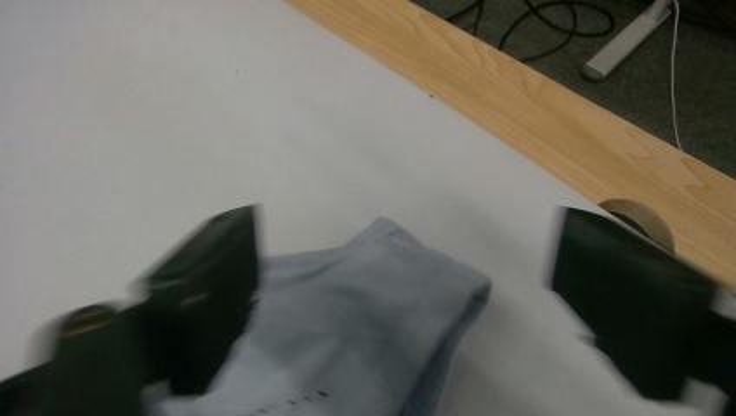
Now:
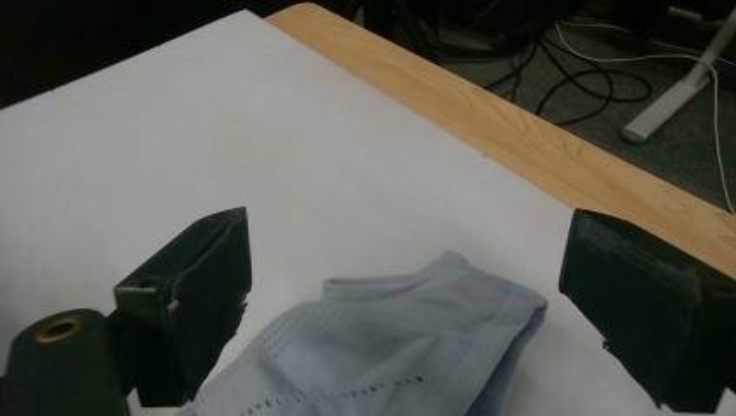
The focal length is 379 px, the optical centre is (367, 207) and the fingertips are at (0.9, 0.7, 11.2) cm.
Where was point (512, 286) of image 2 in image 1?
[447, 264]
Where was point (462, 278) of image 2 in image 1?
[384, 256]
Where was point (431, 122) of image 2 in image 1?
[369, 54]
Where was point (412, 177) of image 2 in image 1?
[343, 124]
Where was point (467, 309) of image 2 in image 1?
[388, 297]
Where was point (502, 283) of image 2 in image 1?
[433, 261]
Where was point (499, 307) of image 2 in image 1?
[426, 295]
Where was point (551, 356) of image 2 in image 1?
[497, 338]
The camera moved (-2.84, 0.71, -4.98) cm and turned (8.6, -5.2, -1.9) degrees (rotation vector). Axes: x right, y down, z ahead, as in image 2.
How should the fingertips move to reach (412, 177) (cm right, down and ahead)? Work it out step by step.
Match in image 1: (343, 124)
Lens distortion: small
Corrected for the turn = (343, 124) rotated by (-8.6, 5.2, 1.9) degrees = (379, 182)
Parallax in x = 379 - 412 = -33 px
Pixels from centre = 379 - 367 = 12 px
Depth = (focal length · move right - pixels from centre · move ahead) / parallax = (379 · (-2.84) - 12 · (-4.98)) / (-33) = (-1076.36 - (-59.76)) / (-33) = -1016.6 / (-33) = 30.8 cm
Right of the camera = (x - centre x) · depth / focal length = (412 - 367) · 30.8 / 379 = 3.7 cm
Down from the camera = (y - centre y) · depth / focal length = (177 - 207) · 30.8 / 379 = -2.4 cm
Offset = (right, down, depth) - fingertips = (3.7, -2.4, 30.8) - (0.9, 0.7, 11.2) = (2.8, -3.1, 19.6) cm
Would closing now pinch that exact spot? no
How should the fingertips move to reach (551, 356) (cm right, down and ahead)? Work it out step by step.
Match in image 1: (497, 338)
Lens distortion: small
Corrected for the turn = (497, 338) rotated by (-8.6, 5.2, 1.9) degrees = (542, 418)
Parallax in y = 418 - 356 = 62 px
Pixels from centre = 418 - 207 = 211 px
Depth = (focal length · move down - pixels from centre · move ahead) / parallax = (379 · 0.71 - 211 · (-4.98)) / 62 = (269.09 - (-1050.78)) / 62 = 1319.87 / 62 = 21.3 cm
Right of the camera = (x - centre x) · depth / focal length = (551 - 367) · 21.3 / 379 = 10.3 cm
Down from the camera = (y - centre y) · depth / focal length = (356 - 207) · 21.3 / 379 = 8.4 cm
Offset = (right, down, depth) - fingertips = (10.3, 8.4, 21.3) - (0.9, 0.7, 11.2) = (9.4, 7.7, 10.1) cm
Would closing now pinch that exact spot? no
